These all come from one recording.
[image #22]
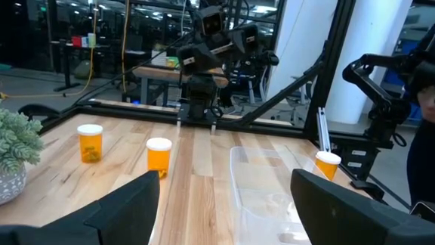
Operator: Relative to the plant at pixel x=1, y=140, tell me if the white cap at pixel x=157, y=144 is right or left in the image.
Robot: right
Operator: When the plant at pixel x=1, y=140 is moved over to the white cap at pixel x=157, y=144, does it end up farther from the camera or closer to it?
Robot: farther
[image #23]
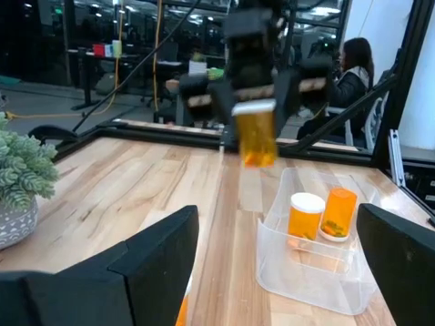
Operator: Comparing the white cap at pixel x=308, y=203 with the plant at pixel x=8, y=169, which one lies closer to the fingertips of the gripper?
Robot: the white cap
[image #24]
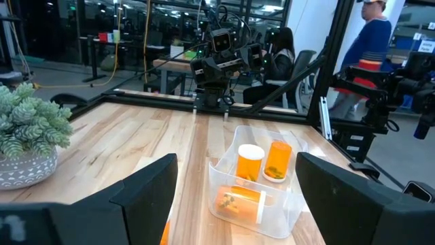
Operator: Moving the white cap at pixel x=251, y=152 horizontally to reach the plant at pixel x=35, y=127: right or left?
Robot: left
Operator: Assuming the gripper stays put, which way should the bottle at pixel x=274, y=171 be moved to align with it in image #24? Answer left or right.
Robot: left
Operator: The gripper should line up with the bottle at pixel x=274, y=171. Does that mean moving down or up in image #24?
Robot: down
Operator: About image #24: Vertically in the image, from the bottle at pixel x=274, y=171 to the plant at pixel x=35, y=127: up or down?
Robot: up
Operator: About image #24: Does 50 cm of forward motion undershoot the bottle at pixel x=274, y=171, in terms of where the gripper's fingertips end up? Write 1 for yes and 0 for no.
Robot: 0
